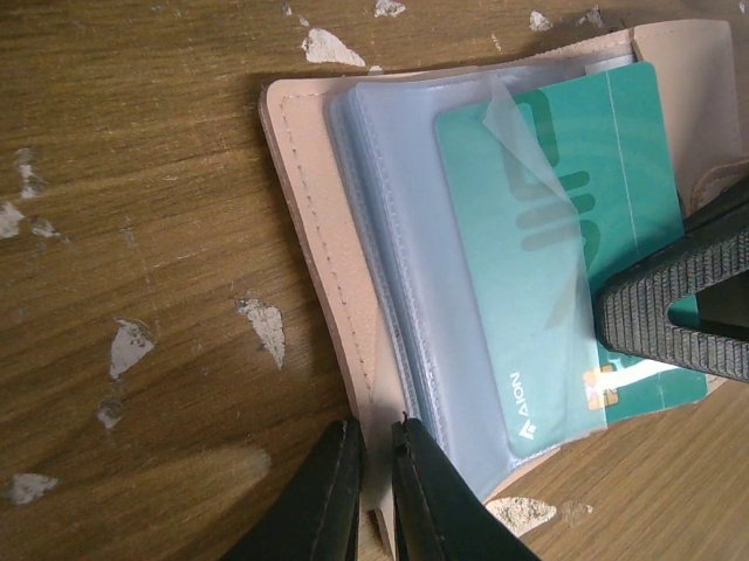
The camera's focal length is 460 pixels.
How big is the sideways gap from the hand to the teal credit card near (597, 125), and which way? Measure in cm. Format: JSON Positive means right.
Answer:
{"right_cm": 5.2}
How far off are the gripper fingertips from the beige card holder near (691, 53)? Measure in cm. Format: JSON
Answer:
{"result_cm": 14.9}
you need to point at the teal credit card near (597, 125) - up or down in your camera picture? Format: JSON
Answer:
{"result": "up"}
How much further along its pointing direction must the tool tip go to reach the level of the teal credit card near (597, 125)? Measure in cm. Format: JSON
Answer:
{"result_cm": 4.1}
